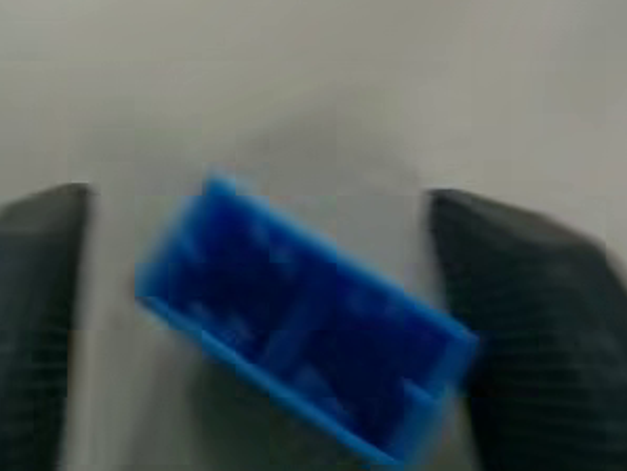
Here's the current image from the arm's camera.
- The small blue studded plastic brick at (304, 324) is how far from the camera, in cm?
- 9.6cm
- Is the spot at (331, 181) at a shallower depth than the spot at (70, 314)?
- no
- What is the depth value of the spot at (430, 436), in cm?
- 10.1cm
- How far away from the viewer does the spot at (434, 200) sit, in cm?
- 10.7cm
